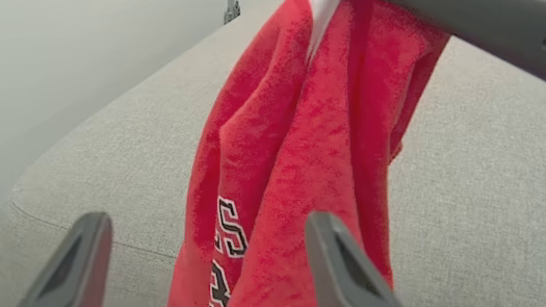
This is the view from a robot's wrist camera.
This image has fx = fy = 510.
- So how far away from us is the spot at [479, 164] in this picture in inches?
= 15.9
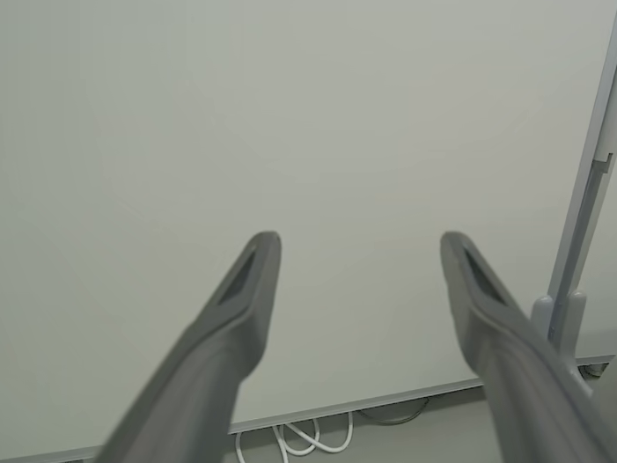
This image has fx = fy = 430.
- So how far away from us is the spot at [437, 93] in this picture in inches?
= 21.5
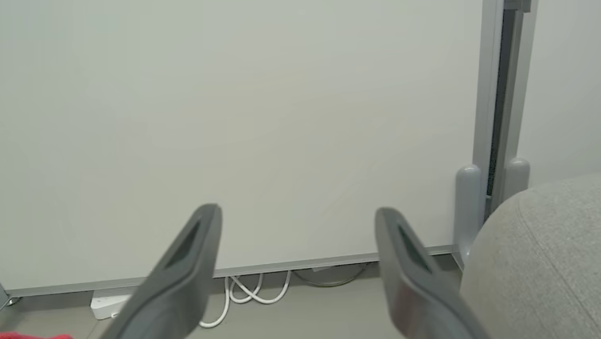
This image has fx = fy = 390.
- So how far away from us is the spot at [395, 75] in this picture in inches?
= 22.9
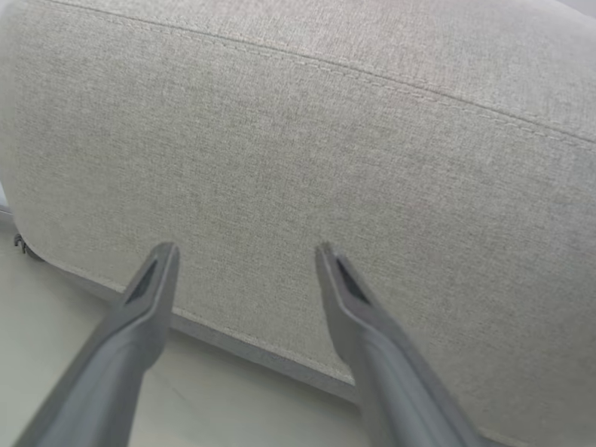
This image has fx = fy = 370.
- So how far away from us is the spot at [130, 58] in this picture in inches?
= 8.0
